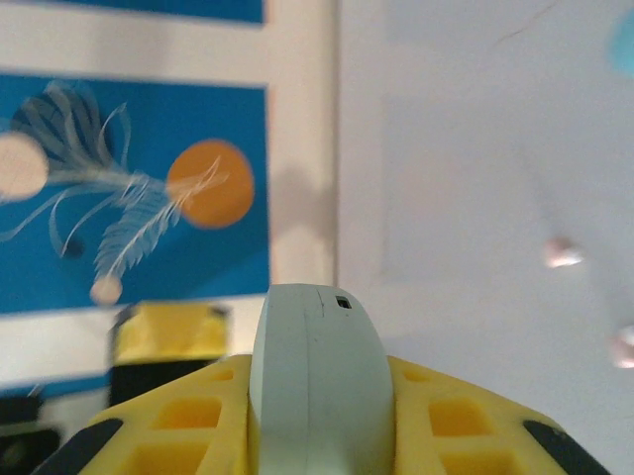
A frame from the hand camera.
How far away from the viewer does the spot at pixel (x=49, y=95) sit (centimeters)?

64.6cm

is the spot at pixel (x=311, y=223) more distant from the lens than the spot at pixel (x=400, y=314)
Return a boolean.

true

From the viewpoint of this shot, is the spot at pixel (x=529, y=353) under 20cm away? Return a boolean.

false

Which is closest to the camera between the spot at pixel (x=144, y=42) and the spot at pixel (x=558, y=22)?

the spot at pixel (x=558, y=22)

